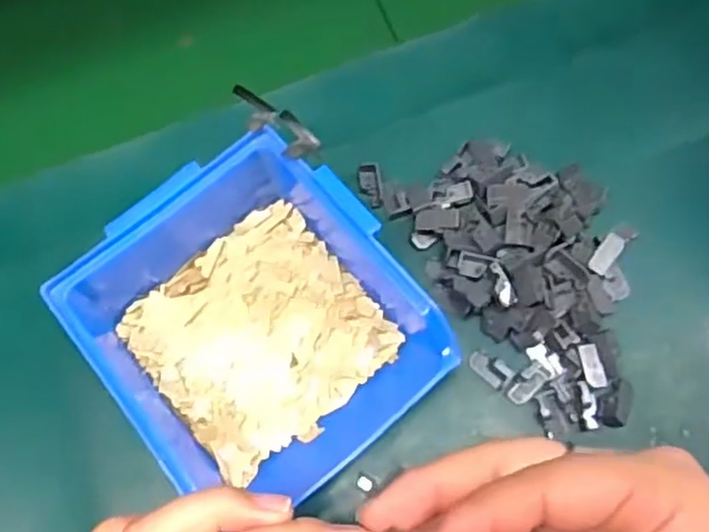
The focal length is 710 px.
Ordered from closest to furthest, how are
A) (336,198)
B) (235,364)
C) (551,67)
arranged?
(336,198)
(235,364)
(551,67)

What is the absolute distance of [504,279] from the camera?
337mm

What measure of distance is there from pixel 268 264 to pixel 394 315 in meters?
0.067

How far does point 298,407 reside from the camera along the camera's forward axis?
1.075ft

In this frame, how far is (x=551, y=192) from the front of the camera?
1.165 ft

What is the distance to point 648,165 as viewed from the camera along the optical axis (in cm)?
37.5

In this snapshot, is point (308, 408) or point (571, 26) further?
point (571, 26)

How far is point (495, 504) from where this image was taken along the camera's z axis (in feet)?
0.621

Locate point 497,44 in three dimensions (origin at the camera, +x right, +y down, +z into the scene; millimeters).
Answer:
(79, -121, 387)

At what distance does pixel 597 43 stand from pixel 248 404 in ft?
0.876

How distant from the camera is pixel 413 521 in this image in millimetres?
204

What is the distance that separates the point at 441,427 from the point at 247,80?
0.230m

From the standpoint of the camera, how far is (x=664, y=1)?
39.1 cm

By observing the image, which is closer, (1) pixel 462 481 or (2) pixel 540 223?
(1) pixel 462 481

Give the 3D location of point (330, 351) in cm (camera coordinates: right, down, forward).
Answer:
(-1.1, 4.0, 33.0)

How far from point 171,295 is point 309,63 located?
166 millimetres

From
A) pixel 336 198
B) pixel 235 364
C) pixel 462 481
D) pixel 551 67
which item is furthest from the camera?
pixel 551 67

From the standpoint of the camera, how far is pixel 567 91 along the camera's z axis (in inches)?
15.11

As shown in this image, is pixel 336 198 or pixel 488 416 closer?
pixel 336 198

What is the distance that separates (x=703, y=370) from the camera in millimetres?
336

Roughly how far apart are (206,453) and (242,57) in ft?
0.767

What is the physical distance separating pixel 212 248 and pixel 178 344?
5.2cm

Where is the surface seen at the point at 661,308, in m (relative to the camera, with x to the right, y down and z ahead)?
(0.153, 0.021, 0.348)
